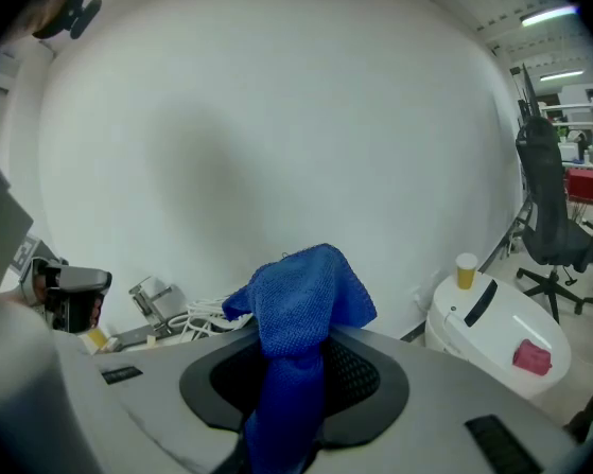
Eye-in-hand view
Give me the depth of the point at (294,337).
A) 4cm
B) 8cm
B
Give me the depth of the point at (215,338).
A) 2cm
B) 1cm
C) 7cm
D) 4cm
C
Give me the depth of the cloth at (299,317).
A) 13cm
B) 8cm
B
